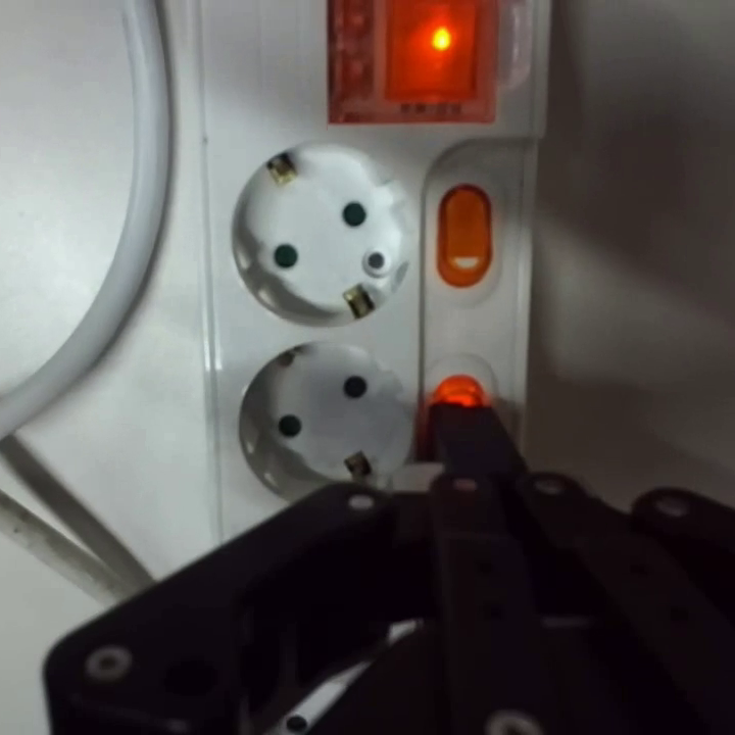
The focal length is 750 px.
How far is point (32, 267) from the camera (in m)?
0.19
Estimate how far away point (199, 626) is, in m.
0.09
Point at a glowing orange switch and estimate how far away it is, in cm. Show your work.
Pixel: (460, 392)
Edges: (433, 391), (484, 391)
Size in the image = 484 - 433 = 51 px
Physical size ≈ 1.1 cm
Distance from the camera = focal length × physical size / size in the image = 750 × 1.1 / 51 = 16.2 cm
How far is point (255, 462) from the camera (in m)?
0.17
